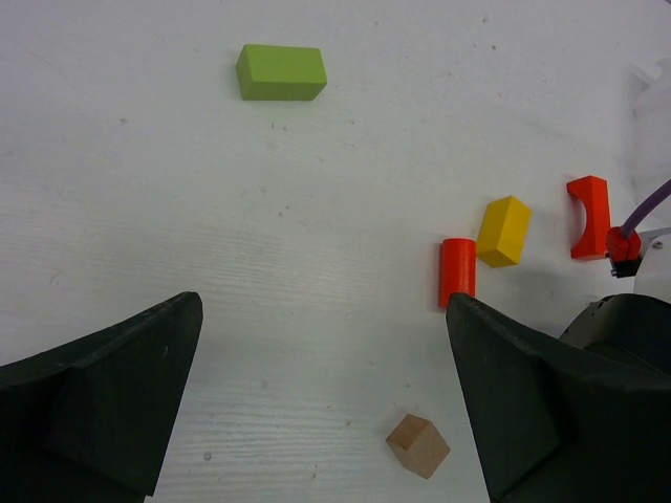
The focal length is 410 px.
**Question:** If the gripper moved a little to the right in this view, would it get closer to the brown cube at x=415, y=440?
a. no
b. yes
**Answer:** b

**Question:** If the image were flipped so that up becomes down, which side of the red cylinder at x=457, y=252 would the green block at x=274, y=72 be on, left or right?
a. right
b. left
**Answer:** b

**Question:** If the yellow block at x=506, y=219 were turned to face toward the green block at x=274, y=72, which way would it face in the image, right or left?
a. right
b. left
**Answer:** b

